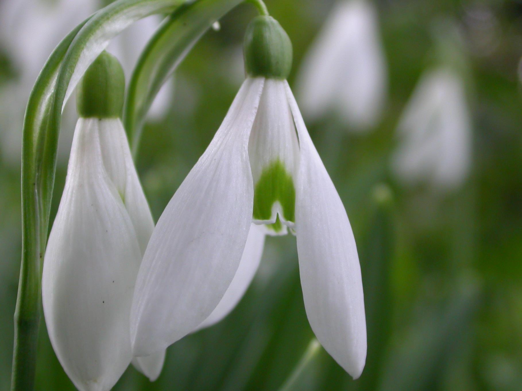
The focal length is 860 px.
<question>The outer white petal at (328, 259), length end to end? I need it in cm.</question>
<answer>I make the outer white petal at (328, 259) about 2.2cm.</answer>
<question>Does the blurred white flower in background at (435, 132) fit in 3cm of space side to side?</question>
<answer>Yes</answer>
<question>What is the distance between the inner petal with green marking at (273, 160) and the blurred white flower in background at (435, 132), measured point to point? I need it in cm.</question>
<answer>Somewhere around 12.7cm.</answer>
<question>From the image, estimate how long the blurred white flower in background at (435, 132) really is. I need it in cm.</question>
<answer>Roughly 2.6cm at its longest.</answer>
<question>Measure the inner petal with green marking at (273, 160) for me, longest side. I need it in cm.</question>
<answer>Estimated 1.3cm.</answer>
